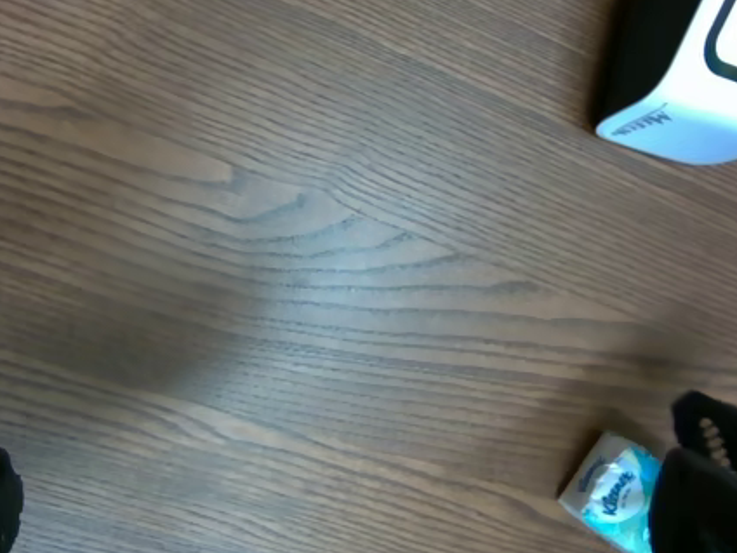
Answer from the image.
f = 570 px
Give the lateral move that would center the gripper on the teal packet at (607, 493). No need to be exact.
That's 2 inches to the right.
